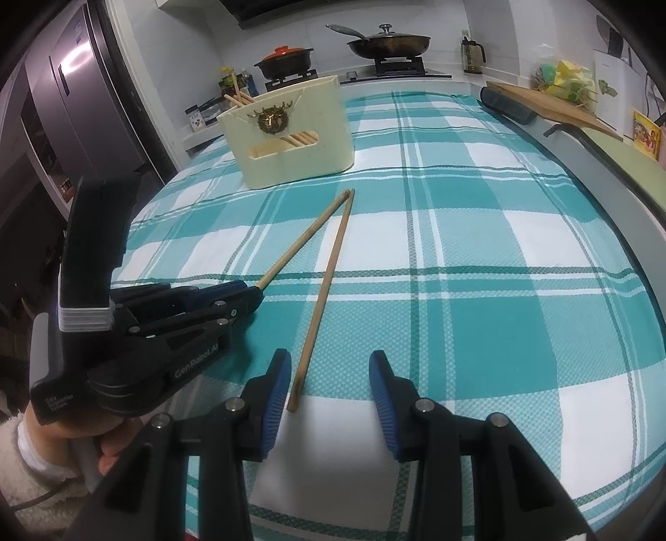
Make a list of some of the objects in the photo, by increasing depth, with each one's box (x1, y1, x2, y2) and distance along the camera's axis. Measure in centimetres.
- teal checkered tablecloth: [114, 92, 666, 541]; 16.2 cm
- gas stove: [266, 69, 318, 92]; 77.0 cm

